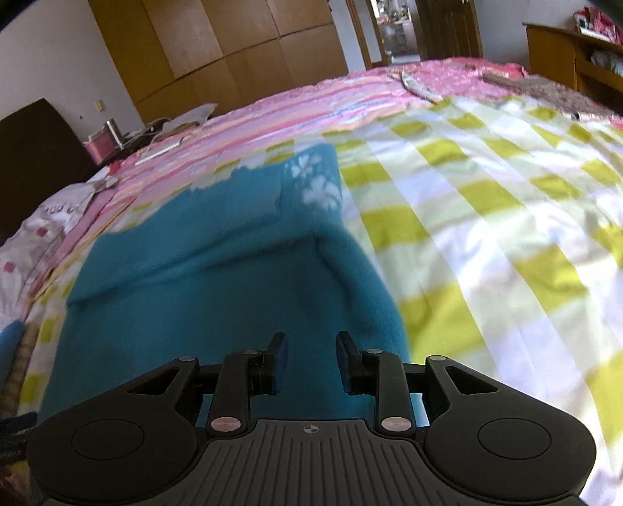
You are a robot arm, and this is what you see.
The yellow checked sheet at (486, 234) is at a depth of 22.2 centimetres.
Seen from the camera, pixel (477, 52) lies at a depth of 148.2 centimetres.
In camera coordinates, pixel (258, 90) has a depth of 180.9 centimetres.
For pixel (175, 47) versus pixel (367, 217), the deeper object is pixel (175, 47).
